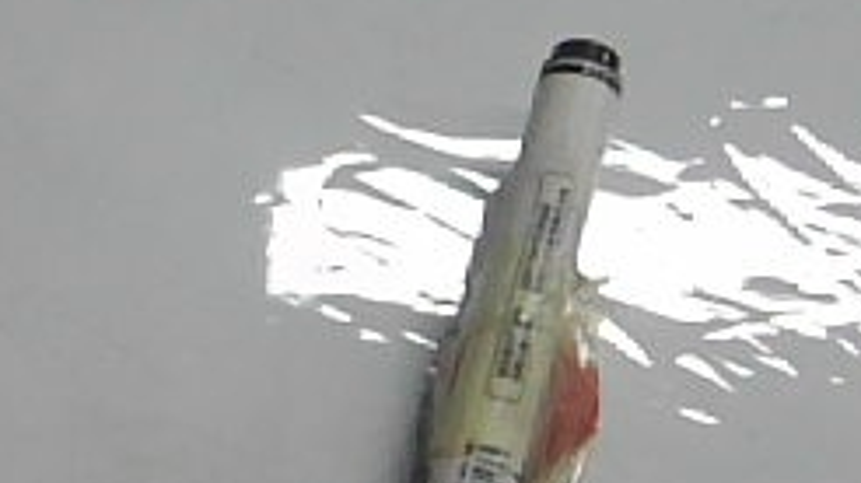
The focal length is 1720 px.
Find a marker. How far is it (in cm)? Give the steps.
Location: (512, 390)
Opposite edges: (431, 400), (597, 426)
Size in pixels = √((597 - 431)² + (426 - 400)²) = 168 px
Physical size ≈ 3.1 cm
Depth = focal length · physical size / size in pixels = 1720 · 3.1 / 168 = 31.7 cm
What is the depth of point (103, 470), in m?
0.311
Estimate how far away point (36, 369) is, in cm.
31.7
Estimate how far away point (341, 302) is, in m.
0.326
